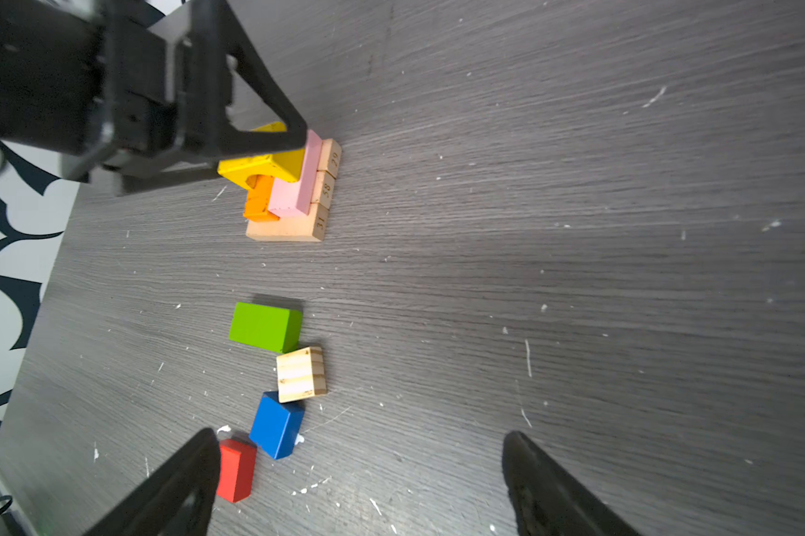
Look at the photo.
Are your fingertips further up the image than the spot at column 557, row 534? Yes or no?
yes
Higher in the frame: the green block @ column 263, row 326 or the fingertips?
the green block @ column 263, row 326
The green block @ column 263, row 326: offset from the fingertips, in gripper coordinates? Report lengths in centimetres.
left 6.9 centimetres / down 5.3 centimetres / forward 12.8 centimetres
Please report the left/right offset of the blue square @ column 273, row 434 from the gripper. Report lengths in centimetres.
left 5.5 centimetres
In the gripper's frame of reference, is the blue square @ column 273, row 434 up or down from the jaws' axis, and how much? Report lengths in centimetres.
down 9.6 centimetres
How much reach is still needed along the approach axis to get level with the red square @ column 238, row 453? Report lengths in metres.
about 0.078 metres
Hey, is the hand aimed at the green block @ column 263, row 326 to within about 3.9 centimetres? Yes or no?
no
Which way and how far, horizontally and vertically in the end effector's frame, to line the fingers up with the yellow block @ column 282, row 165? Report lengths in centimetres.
left 5.1 centimetres / up 5.0 centimetres
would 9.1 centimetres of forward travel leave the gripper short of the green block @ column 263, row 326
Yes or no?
yes
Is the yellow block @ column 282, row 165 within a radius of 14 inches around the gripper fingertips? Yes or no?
yes
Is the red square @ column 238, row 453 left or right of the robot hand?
left
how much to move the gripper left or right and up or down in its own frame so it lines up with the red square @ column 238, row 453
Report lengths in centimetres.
left 8.2 centimetres / down 11.8 centimetres
